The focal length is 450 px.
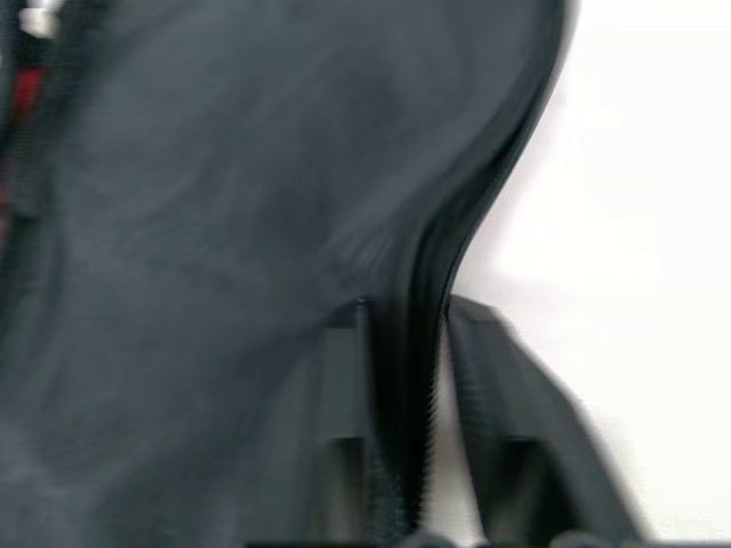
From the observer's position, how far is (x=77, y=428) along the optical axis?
0.422 feet

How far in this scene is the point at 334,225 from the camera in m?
0.12

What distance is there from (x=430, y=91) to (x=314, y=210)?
0.04 meters

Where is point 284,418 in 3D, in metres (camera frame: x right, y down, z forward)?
(-0.011, 0.021, 0.066)

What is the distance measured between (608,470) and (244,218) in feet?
0.34

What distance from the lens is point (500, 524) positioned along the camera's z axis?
70mm

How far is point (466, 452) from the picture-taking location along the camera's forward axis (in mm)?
75

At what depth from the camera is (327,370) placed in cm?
7.2

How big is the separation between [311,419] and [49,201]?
13.5 centimetres

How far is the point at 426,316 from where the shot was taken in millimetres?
95

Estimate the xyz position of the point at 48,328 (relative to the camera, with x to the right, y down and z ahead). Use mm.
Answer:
(-98, 17, 140)

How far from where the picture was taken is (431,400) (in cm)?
8.9

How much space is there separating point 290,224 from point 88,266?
68mm

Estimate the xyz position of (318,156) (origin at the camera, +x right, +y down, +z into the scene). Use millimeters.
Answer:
(-11, -33, 126)

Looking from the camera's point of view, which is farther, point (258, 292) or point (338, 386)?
point (258, 292)

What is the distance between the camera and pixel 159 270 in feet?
0.42

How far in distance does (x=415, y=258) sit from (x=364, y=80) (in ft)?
0.19

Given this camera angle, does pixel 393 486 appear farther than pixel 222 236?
No

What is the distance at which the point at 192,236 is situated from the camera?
5.09 inches

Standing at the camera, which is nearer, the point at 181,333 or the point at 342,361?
the point at 342,361

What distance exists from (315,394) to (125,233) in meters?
0.10
